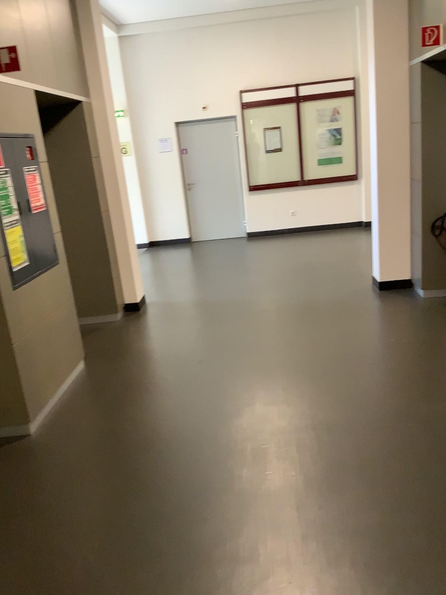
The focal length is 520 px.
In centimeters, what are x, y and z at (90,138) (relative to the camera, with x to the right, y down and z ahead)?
(-122, -146, 478)

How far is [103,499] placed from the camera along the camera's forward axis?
99.2 inches

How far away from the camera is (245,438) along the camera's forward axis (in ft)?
9.55

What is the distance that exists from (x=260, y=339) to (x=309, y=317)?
627mm

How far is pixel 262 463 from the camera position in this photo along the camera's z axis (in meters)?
2.68

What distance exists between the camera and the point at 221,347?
14.0 feet

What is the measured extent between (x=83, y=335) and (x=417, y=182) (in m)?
3.32

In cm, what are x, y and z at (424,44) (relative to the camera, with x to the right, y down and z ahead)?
(152, -190, 388)

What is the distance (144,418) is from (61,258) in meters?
1.48

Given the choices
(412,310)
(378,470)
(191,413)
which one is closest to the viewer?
(378,470)

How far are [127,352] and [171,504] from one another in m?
2.07

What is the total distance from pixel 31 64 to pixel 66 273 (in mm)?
1526

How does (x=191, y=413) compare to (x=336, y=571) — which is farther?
(x=191, y=413)

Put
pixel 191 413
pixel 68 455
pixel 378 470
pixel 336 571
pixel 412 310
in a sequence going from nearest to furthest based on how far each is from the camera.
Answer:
pixel 336 571 → pixel 378 470 → pixel 68 455 → pixel 191 413 → pixel 412 310

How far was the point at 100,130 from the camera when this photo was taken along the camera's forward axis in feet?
15.9

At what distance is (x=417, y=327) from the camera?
13.7 ft

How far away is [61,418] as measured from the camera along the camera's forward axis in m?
3.35

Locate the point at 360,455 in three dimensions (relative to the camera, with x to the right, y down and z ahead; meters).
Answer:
(0.70, 0.80, 2.65)

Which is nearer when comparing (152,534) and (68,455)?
(152,534)

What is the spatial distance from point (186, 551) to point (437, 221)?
3.61 metres

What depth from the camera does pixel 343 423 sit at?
9.68ft

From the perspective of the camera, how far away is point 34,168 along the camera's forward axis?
138 inches
